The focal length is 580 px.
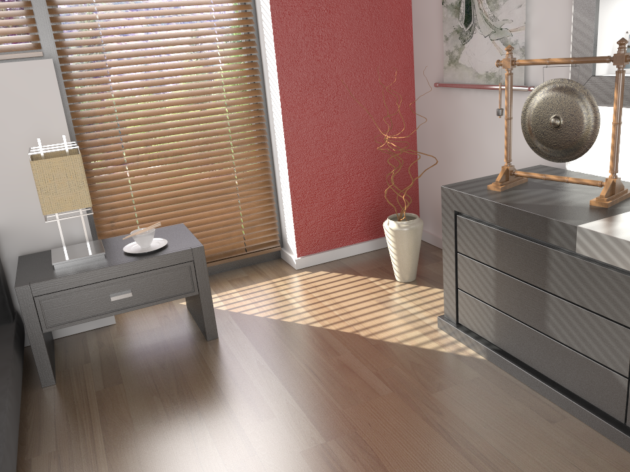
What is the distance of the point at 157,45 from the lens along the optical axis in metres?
2.78

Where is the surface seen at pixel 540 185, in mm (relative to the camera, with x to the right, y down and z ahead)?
(816, -184, 2097)

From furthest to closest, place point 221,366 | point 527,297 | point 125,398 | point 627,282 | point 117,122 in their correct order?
point 117,122
point 221,366
point 125,398
point 527,297
point 627,282

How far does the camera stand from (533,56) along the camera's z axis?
2389mm

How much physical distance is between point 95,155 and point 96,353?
0.95 m

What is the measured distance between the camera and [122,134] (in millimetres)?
2810

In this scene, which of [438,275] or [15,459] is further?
[438,275]

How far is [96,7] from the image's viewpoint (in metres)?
2.69

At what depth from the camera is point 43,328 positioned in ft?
7.21

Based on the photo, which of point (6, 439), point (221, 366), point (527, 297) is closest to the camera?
point (6, 439)

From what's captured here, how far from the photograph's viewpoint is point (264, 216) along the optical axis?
3.23 meters

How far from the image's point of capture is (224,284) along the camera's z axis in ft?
10.1

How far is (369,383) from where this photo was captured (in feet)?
6.80

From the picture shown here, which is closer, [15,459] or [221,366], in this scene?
[15,459]

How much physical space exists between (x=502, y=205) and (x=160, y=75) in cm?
178

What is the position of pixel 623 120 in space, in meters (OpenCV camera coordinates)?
(1.10, -0.42, 2.07)

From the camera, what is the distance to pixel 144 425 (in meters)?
1.96

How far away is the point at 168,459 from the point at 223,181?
1617 millimetres

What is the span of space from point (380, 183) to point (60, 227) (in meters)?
1.70

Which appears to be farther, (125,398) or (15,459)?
(125,398)

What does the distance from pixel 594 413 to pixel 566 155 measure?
0.82 m

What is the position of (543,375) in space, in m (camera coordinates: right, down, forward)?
(0.76, 0.46, 1.93)

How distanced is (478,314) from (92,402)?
4.77ft
